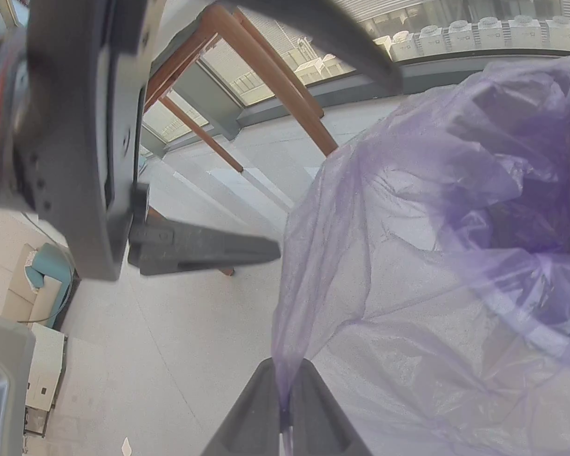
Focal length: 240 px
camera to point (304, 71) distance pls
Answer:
75.7 cm
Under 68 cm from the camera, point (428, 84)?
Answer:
yes
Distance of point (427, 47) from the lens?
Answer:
46.8 cm
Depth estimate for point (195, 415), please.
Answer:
43.6 cm
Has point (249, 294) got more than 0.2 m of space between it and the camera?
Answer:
yes
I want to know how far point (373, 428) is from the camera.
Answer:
21.9 cm
